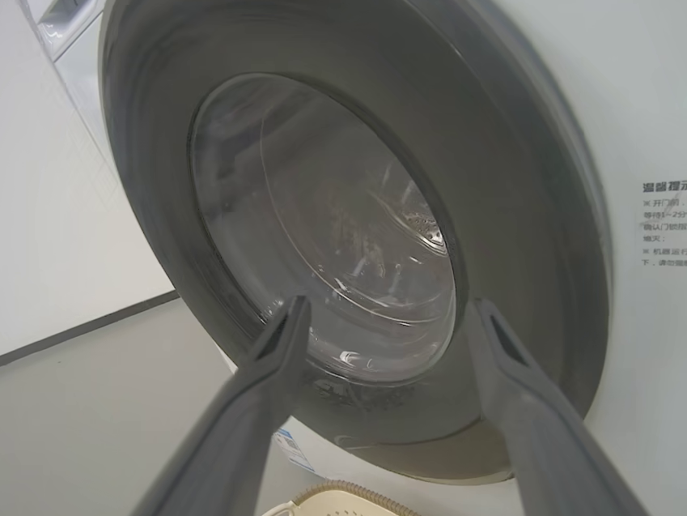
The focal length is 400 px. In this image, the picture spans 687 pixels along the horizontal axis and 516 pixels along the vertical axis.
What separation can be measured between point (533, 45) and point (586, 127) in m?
0.046

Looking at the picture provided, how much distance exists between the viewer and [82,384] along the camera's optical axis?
1.269 metres

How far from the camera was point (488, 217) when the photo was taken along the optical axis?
207 mm

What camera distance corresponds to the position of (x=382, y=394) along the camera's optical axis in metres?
0.370

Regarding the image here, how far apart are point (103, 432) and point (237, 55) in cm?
105.4

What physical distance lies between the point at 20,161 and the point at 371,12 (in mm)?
1754

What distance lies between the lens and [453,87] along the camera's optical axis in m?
0.177

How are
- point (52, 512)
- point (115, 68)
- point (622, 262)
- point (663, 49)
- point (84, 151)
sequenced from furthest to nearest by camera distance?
point (84, 151), point (52, 512), point (115, 68), point (622, 262), point (663, 49)

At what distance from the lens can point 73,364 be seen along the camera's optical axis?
1.429 metres

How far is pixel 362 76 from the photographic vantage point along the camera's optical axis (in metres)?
0.215

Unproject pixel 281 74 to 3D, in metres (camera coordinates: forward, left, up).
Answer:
(0.263, 0.042, 0.122)

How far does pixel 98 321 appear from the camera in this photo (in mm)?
1657

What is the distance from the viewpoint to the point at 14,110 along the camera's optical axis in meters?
1.420

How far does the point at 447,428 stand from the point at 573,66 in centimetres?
26.4

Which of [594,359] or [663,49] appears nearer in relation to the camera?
[663,49]

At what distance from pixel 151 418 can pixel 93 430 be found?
166mm

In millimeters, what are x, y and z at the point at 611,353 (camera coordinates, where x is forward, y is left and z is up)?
(230, -163, -59)

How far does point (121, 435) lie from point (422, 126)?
3.488 feet

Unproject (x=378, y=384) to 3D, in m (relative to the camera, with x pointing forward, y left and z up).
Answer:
(0.376, -0.032, -0.119)

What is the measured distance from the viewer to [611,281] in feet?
0.691

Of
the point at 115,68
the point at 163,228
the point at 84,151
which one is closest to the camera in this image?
the point at 115,68

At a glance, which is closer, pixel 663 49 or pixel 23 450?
pixel 663 49

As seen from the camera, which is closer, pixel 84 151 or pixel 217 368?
pixel 217 368
